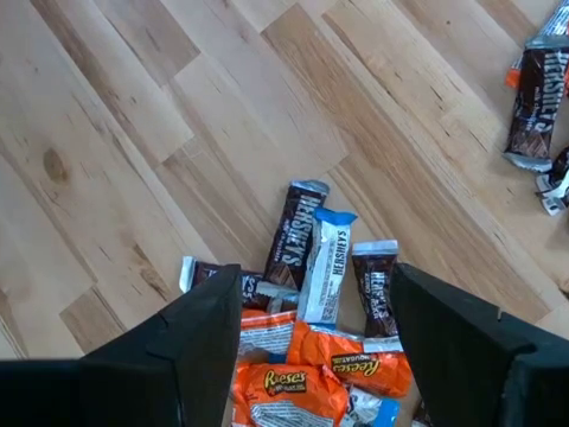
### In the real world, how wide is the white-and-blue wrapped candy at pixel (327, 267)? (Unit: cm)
2.5 centimetres

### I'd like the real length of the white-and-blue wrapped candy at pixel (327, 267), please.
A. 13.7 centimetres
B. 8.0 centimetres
B

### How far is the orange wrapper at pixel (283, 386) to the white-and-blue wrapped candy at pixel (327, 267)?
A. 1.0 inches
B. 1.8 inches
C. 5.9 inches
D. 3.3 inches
D

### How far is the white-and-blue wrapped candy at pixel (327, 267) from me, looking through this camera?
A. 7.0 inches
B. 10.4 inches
B

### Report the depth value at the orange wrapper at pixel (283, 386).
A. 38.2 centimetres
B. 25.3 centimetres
B

